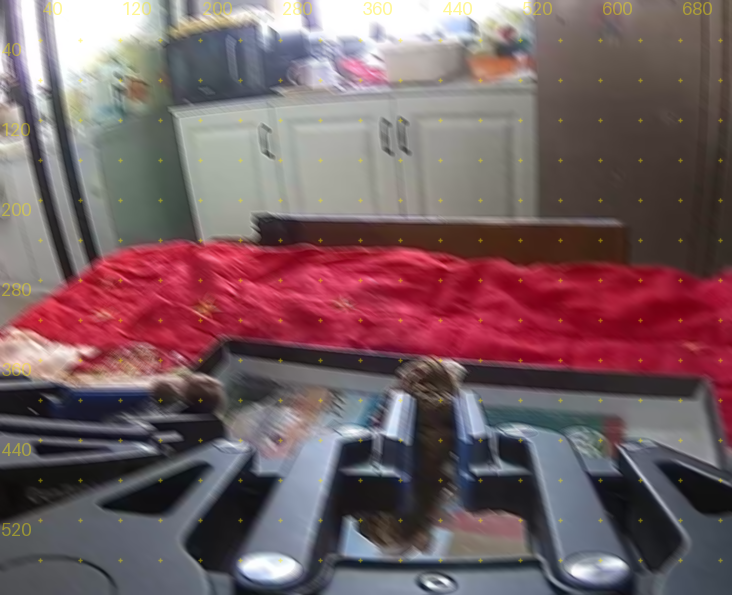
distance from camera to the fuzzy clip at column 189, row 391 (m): 0.23
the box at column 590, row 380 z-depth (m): 0.30
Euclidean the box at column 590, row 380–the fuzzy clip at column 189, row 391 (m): 0.22
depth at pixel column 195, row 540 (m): 0.07
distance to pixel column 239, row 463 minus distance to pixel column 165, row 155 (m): -2.08
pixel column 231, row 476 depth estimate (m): 0.08
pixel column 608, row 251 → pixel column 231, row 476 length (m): 0.53
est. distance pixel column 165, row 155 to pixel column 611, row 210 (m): 1.75
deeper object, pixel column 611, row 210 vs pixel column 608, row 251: pixel column 611, row 210
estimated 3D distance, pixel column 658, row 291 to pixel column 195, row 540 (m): 0.45
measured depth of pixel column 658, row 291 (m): 0.42
